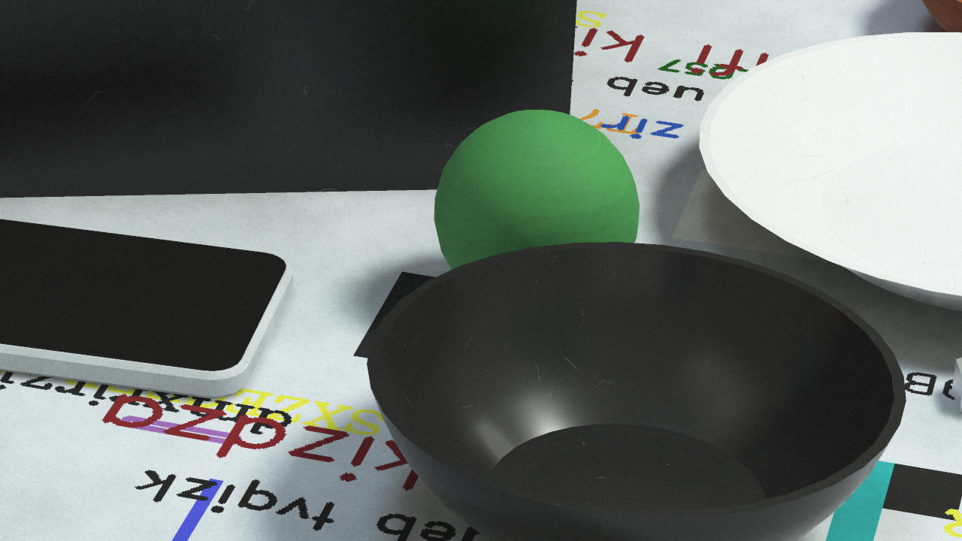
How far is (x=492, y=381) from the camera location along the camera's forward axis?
86.7cm

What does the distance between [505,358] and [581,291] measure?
0.028m

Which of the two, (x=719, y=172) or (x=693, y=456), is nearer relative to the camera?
(x=693, y=456)

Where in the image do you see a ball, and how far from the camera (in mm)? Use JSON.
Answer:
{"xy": [533, 188], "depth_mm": 897}

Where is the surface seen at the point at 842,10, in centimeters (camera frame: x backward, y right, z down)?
(-112.2, 12.1, -8.7)

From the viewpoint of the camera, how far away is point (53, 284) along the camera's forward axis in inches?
36.16

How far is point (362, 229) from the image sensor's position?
0.972 m

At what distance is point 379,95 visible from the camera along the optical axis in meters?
0.978

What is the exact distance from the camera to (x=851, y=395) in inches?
33.25

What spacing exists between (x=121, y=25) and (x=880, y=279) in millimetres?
228

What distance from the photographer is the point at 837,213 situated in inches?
38.77

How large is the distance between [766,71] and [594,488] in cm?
21.9

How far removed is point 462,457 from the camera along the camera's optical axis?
0.846 meters

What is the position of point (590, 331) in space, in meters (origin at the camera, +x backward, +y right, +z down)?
(-0.881, 0.029, 0.016)

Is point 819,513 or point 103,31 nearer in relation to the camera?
point 819,513

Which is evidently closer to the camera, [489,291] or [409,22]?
[489,291]

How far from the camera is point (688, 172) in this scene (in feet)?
3.322

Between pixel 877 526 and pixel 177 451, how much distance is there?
18.0 centimetres
